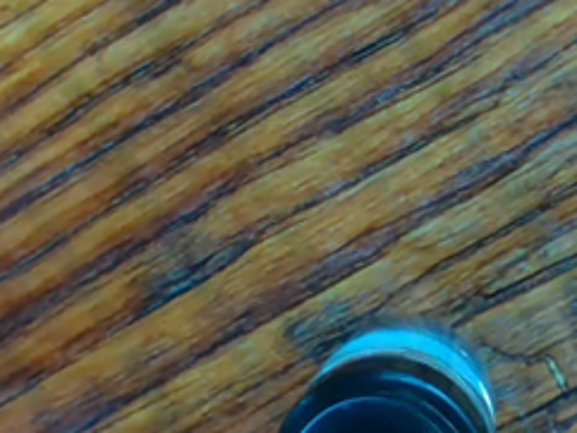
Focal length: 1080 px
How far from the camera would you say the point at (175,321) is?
43.4 cm
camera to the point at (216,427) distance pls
43.3 cm
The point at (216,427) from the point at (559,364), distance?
13.6 cm
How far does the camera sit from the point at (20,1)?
44.0 cm
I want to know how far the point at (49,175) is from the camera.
44.1 cm
